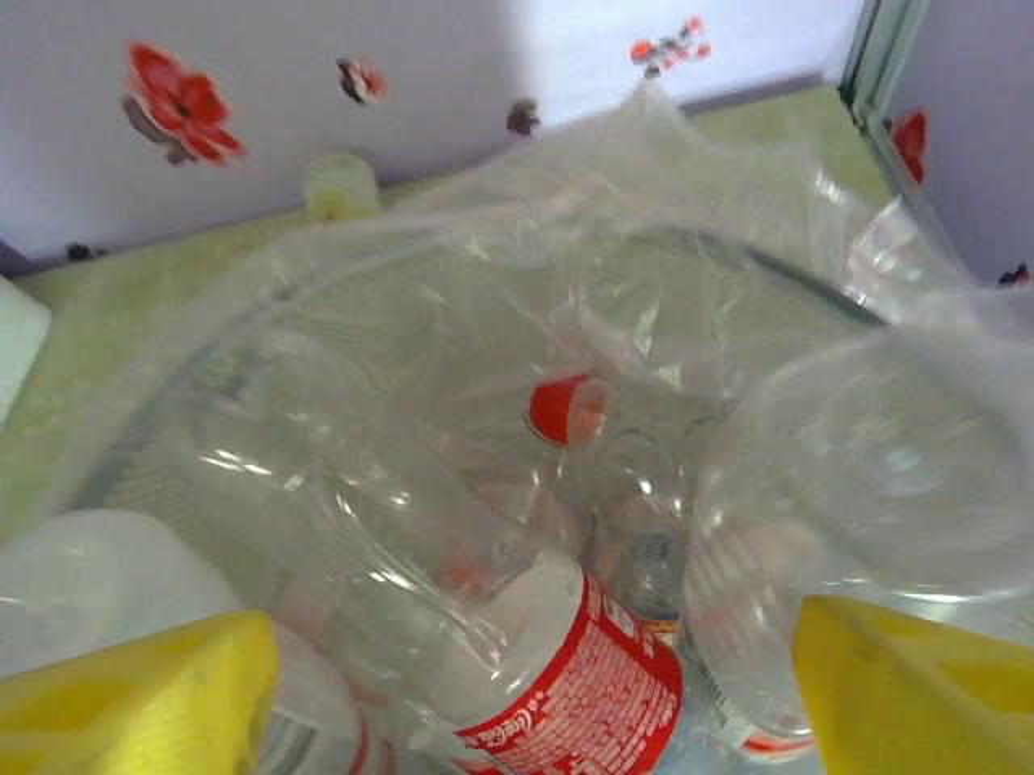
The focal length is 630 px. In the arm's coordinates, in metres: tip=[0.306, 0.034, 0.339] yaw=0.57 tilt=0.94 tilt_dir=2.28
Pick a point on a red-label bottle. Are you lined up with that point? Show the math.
Red-label bottle: pixel (569, 675)
Spot straight below the gripper: (596, 676)
Offset right in the picture: about -0.008 m
Offset up in the picture: about 0.001 m
Picture right, in the arm's axes = (cos(yaw), sin(yaw)) = (cos(0.57), sin(0.57)) = (0.842, 0.540)
Picture up, in the arm's axes = (-sin(yaw), cos(yaw)) = (-0.540, 0.842)
Move = offset right * picture right + offset up * picture up = -0.008 * (0.842, 0.540) + 0.001 * (-0.540, 0.842) = (-0.007, -0.003) m
New position = tip + move = (0.306, 0.034) + (-0.007, -0.003) = (0.299, 0.031) m
Length of the move = sqrt((-0.007)^2 + (-0.003)^2) = 0.008 m
Lined up (within 0.02 m)? 0.008 < 0.02, so yes
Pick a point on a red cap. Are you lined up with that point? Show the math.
Red cap: pixel (559, 410)
Spot straight below the gripper: (596, 676)
Offset right in the picture: about -0.010 m
Offset up in the picture: about 0.091 m
Picture right, in the arm's axes = (cos(yaw), sin(yaw)) = (cos(0.57), sin(0.57)) = (0.842, 0.540)
Picture up, in the arm's axes = (-sin(yaw), cos(yaw)) = (-0.540, 0.842)
Move = offset right * picture right + offset up * picture up = -0.010 * (0.842, 0.540) + 0.091 * (-0.540, 0.842) = (-0.058, 0.071) m
New position = tip + move = (0.306, 0.034) + (-0.058, 0.071) = (0.248, 0.105) m
Length of the move = sqrt((-0.058)^2 + 0.071^2) = 0.092 m
Lined up (within 0.02 m)? 0.092 >= 0.02, so no
